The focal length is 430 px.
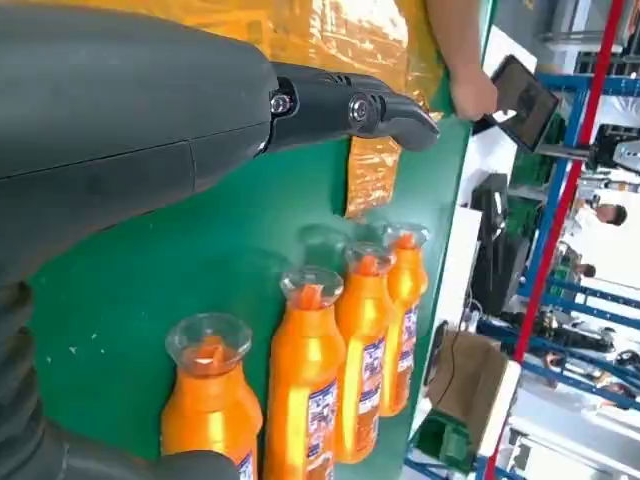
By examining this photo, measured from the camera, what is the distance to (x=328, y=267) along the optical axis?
50.6cm

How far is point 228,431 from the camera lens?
32.7 centimetres

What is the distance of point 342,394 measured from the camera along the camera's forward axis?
526 mm

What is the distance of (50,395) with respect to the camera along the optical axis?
263 mm

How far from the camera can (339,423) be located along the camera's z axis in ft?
1.77

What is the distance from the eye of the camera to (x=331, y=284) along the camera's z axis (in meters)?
0.42

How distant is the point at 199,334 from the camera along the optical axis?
0.33 meters

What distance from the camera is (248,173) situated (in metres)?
0.36

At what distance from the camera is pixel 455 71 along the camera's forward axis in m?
0.62
